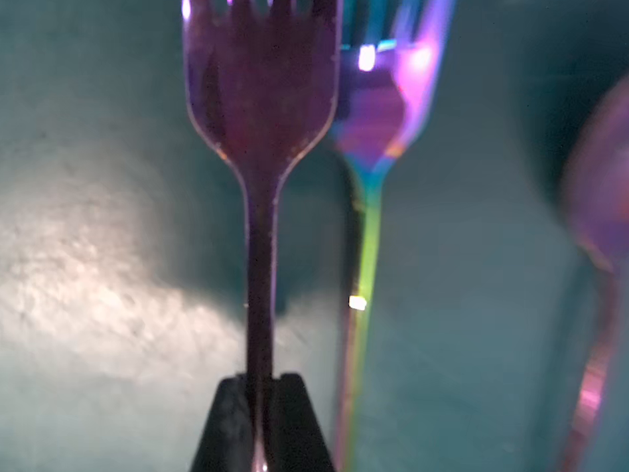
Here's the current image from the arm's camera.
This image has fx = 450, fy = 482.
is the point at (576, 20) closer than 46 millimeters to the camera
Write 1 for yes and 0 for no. 0
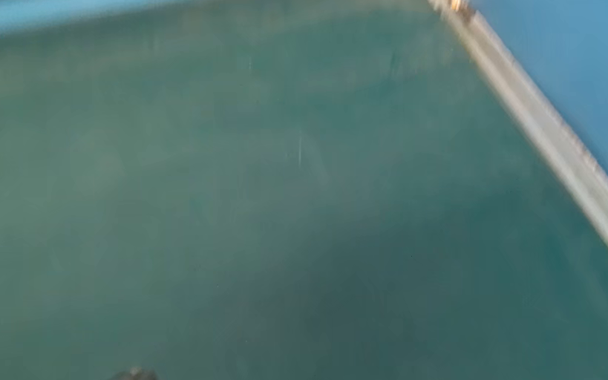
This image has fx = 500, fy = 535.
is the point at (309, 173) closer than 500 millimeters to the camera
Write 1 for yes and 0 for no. 1
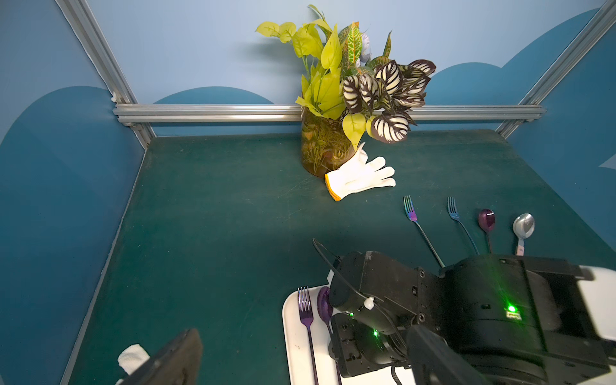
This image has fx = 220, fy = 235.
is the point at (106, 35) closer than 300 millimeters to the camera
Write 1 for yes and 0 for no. 0
